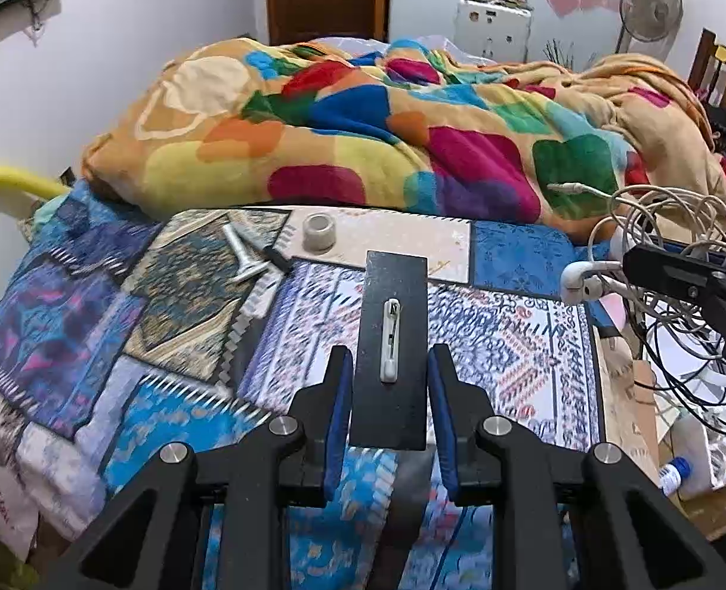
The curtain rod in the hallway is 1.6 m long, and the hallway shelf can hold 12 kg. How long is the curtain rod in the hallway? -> 1.6 m
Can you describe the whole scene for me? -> A dark two-fingered gripper reaches over a bed covered with patterned fabric, with a flat dark object between its fingers. A few small items lie on the cover, a rumpled, brightly coloured blanket is heaped behind them, and a tangle of cables is on the right. A fan stands in the background.
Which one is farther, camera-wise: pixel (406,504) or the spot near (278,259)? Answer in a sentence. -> The farther one is the spot near (278,259).
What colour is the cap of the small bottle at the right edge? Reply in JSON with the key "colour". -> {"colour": "blue"}
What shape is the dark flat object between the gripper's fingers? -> It is a long rectangle.
